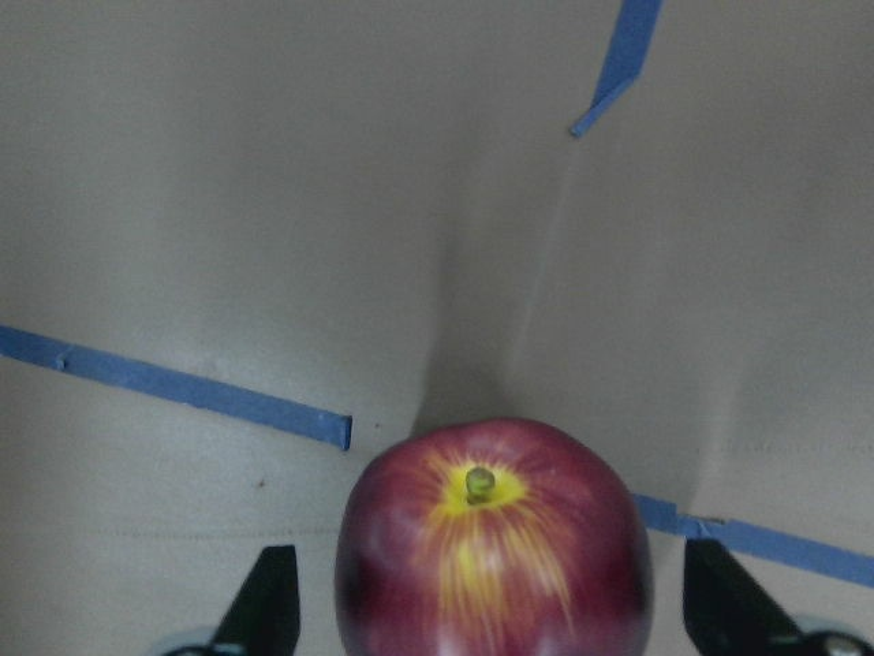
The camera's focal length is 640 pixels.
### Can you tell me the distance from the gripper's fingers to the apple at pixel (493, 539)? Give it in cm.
3.5

